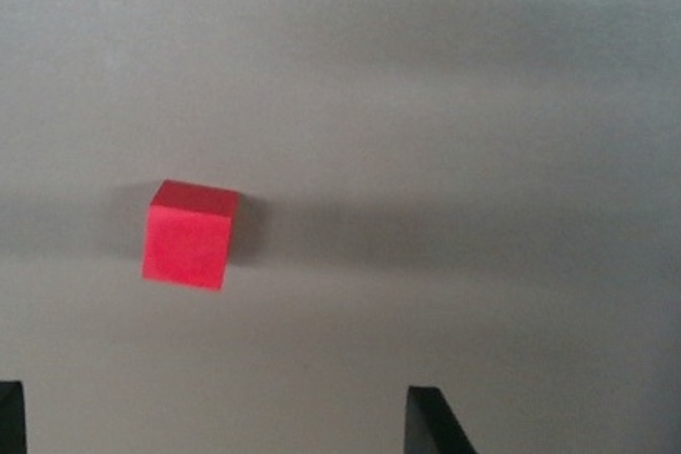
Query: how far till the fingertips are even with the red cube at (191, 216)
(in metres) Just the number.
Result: 0.090
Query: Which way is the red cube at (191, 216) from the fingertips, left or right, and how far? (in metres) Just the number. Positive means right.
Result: -0.015
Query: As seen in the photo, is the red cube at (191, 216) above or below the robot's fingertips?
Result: above
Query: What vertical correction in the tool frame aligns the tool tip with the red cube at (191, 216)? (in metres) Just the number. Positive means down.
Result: -0.041
